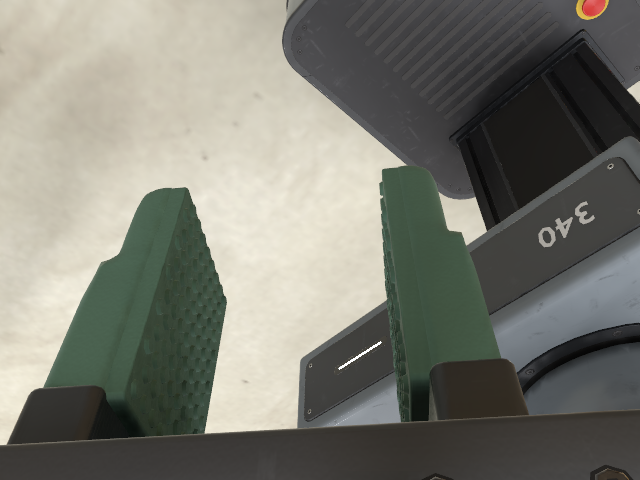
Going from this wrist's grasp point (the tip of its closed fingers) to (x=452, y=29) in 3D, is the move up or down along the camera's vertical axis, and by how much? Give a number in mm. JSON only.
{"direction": "up", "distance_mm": 335}

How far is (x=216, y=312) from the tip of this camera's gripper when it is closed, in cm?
2.5

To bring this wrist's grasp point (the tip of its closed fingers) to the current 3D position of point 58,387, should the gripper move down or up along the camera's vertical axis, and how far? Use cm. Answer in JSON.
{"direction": "down", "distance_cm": 2.1}

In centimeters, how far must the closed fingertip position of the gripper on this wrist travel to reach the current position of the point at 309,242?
140.0

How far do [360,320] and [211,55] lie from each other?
909mm

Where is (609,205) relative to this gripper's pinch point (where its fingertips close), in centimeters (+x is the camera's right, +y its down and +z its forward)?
(16.7, -2.0, 18.2)

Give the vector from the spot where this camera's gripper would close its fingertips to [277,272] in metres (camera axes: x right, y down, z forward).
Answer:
(-0.116, 0.093, 1.477)

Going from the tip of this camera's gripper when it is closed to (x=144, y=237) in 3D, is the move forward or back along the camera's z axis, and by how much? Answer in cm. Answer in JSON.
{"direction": "back", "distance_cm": 2.4}

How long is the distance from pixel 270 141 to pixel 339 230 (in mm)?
322

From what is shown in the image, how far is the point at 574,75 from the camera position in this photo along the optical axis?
2.819 ft

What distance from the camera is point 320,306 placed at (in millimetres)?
1703

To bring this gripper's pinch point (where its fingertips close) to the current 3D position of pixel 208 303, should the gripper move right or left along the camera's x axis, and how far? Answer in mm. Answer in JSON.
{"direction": "left", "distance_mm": 20}

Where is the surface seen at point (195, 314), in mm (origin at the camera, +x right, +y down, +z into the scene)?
(-26, 16, 118)

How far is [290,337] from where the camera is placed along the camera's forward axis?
180.2 cm

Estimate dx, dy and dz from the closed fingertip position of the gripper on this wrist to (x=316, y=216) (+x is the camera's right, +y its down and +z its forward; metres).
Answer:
(-0.004, -0.062, 1.339)

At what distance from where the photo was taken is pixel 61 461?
0.220 feet

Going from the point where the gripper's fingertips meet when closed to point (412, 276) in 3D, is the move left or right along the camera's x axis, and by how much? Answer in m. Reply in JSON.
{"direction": "right", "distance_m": 0.021}

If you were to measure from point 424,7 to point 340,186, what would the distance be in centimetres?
59.4

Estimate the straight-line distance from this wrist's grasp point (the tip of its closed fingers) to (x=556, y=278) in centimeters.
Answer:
23.3

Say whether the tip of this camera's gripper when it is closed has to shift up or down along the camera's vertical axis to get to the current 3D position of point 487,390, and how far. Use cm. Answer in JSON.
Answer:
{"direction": "down", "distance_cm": 1.9}
